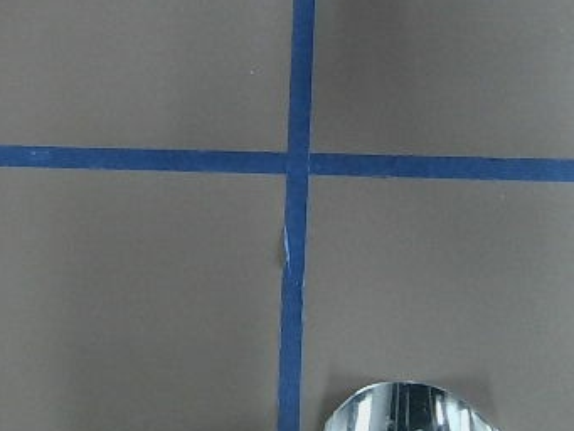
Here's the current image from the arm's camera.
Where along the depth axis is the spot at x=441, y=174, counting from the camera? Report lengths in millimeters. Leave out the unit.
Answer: 346
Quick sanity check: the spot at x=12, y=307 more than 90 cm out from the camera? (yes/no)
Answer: No
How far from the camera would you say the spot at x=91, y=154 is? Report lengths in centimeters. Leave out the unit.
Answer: 36
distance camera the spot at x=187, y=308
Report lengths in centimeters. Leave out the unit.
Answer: 35
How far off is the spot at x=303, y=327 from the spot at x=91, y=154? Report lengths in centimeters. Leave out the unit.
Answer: 13
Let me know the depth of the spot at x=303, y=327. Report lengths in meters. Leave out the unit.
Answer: 0.35
